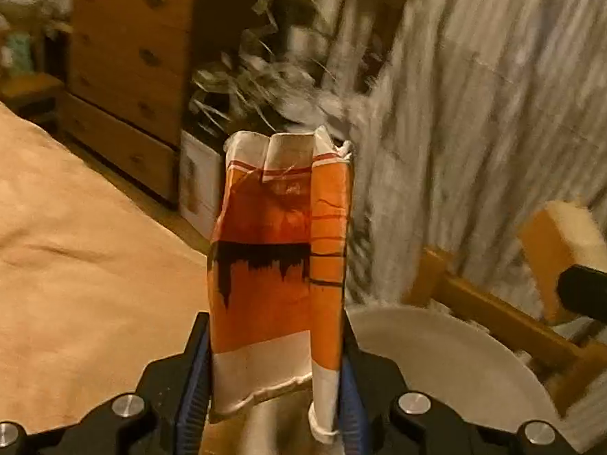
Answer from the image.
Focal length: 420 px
**Question:** Compared to 3 in, is the orange-and-white wrapper at (278, 240) wider?
**Answer:** no

**Question:** Quick one: depth of the orange-and-white wrapper at (278, 240)?
**Answer:** ~4 in

**Question:** Next: overall length of the orange-and-white wrapper at (278, 240).
**Answer:** ~3 in

**Question:** what depth is the tan bedspread at (57, 287) at
**Answer:** ~14 in

